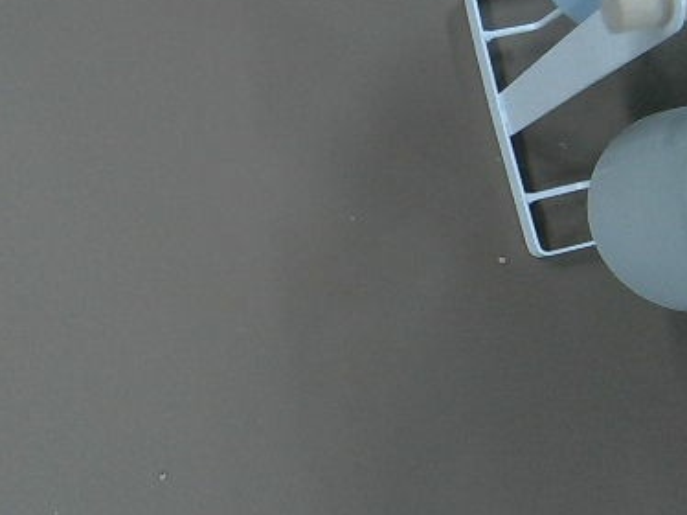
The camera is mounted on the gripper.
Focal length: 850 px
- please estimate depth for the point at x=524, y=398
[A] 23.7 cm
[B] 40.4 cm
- B
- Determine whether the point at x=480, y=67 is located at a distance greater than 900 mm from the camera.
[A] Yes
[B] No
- B
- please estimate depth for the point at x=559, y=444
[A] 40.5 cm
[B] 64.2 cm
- A
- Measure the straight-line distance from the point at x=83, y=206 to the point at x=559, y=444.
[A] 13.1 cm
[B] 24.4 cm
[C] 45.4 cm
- B
